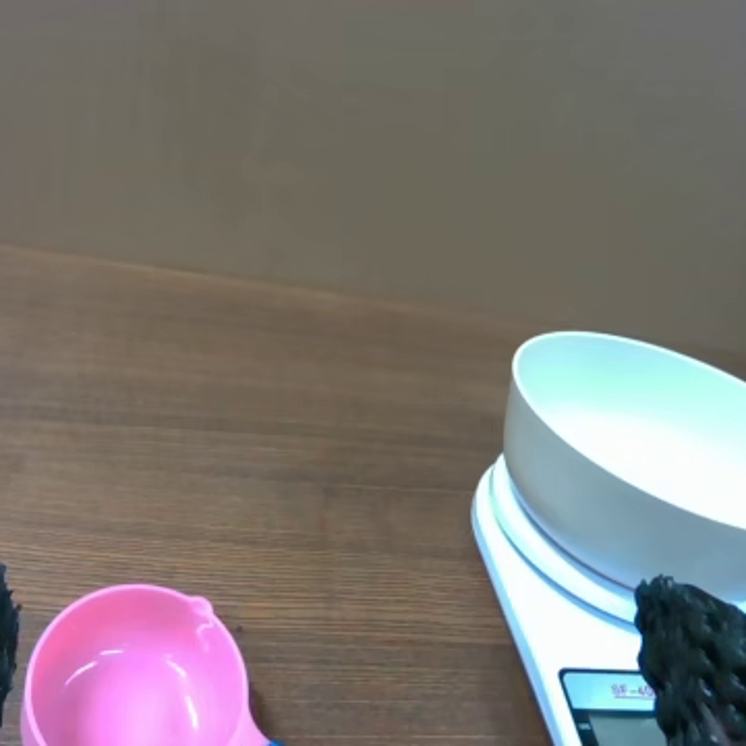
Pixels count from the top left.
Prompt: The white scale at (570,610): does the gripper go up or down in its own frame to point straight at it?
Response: It's down in the gripper's frame.

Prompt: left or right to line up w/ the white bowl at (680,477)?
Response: Pretty sure it's right.

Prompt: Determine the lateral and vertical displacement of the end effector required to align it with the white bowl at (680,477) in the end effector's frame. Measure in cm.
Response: Shift 19.2 centimetres to the right and 14.9 centimetres down.

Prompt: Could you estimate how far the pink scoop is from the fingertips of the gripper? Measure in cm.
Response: Approximately 18.3 centimetres.

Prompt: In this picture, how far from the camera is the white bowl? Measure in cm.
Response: Close to 38.2 centimetres.

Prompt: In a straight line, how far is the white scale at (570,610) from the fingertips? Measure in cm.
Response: Roughly 24.9 centimetres.

